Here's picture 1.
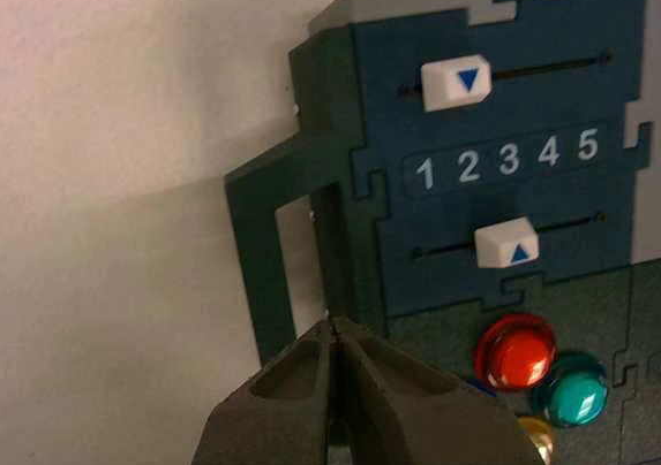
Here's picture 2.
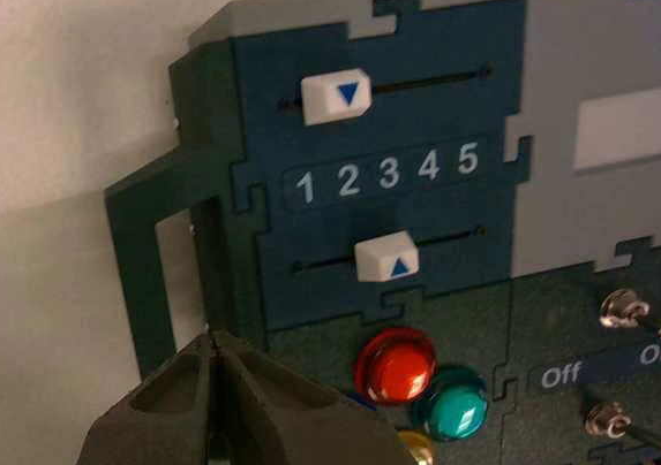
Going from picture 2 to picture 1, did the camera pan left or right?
left
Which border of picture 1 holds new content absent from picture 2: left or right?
left
